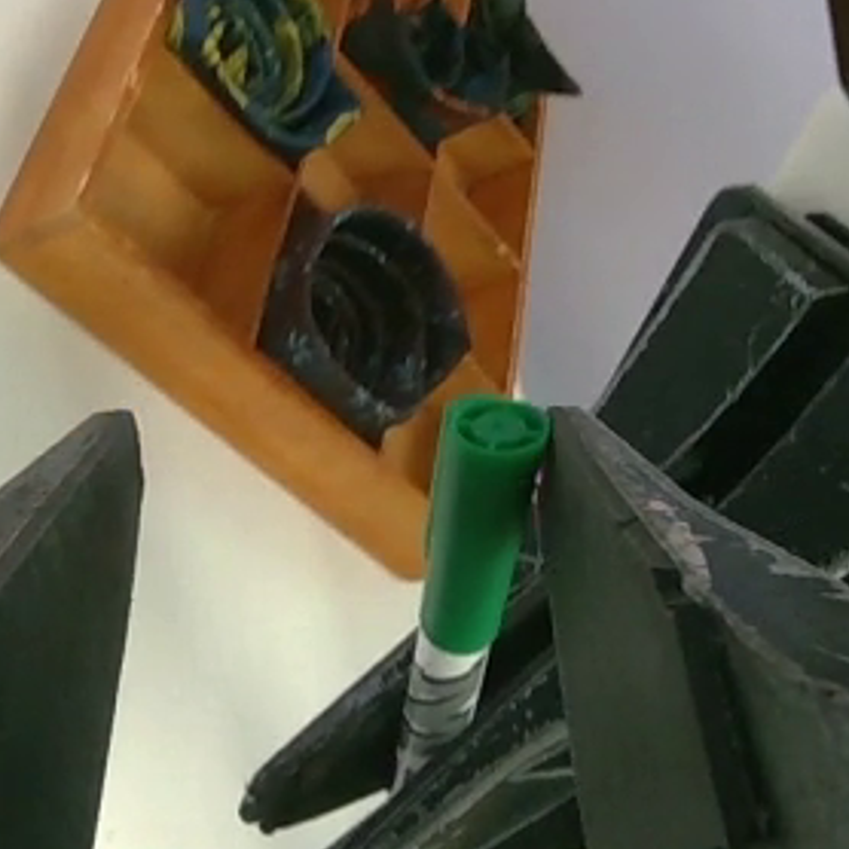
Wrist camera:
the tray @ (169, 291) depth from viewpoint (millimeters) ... 412
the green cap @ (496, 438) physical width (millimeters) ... 11
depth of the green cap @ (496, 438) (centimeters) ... 13.6
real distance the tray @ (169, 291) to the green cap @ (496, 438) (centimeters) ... 28.7
